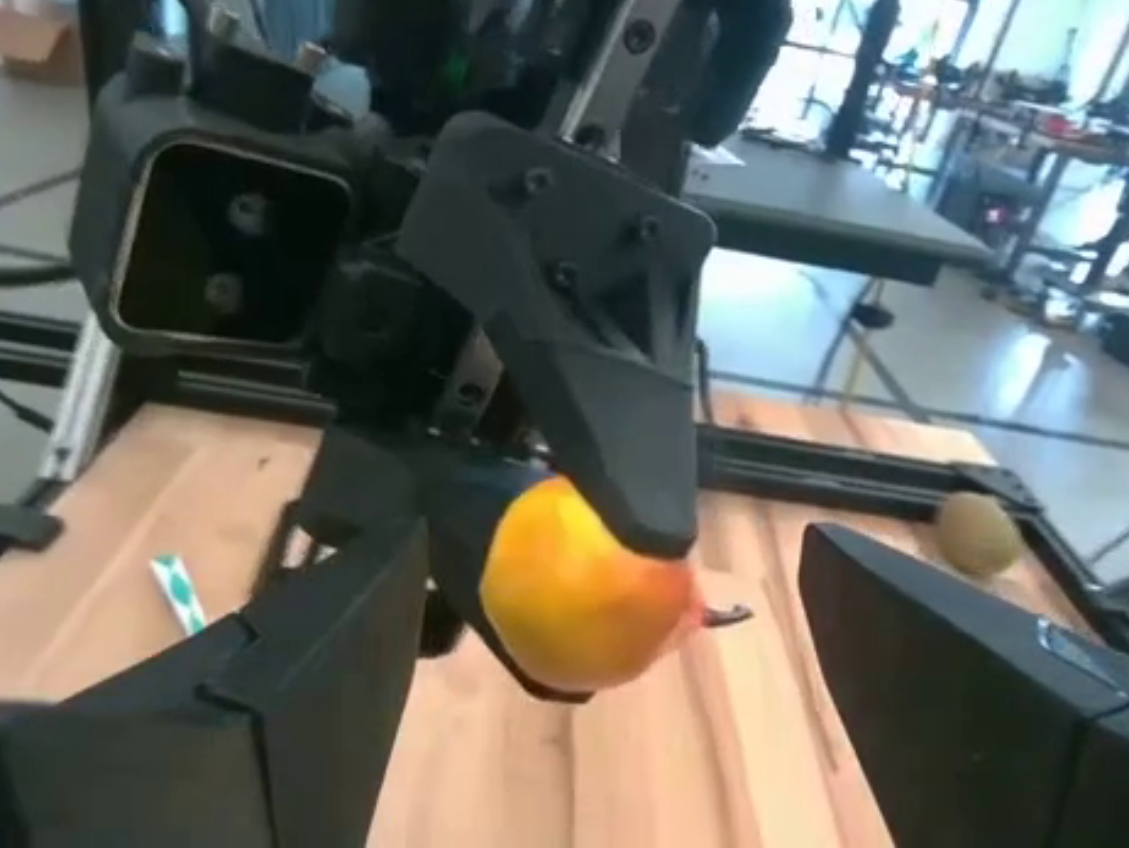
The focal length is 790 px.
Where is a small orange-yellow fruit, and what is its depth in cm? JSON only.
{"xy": [575, 577], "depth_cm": 10.7}
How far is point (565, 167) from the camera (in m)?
0.145
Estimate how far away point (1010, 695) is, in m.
0.065
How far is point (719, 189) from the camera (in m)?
0.951
